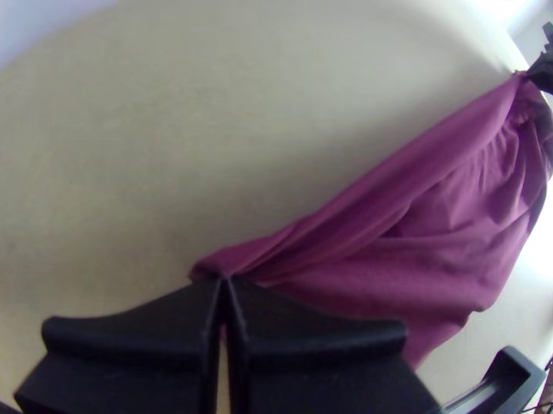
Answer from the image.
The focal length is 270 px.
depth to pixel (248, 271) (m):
0.137
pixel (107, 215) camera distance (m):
0.132
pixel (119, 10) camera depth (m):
0.158
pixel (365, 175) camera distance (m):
0.166
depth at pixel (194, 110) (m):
0.153
